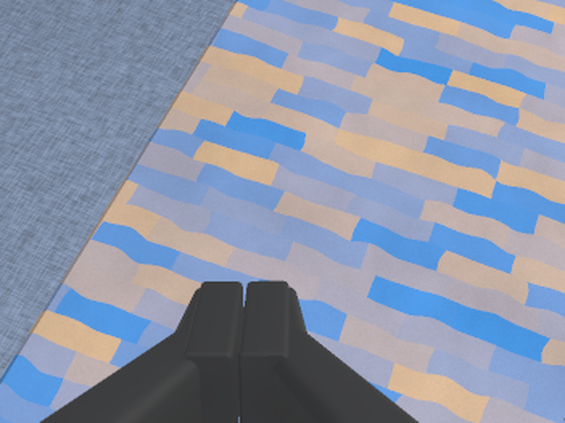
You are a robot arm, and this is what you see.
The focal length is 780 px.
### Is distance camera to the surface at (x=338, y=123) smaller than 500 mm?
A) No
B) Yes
B)

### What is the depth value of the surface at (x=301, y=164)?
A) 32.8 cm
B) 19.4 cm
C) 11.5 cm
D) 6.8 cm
A)

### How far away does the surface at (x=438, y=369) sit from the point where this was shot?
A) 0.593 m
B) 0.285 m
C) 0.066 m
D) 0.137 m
B)

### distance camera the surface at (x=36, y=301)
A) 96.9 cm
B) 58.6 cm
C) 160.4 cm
A)

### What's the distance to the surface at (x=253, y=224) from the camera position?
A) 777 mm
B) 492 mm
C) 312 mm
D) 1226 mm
C)

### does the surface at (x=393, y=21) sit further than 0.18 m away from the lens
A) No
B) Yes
B)

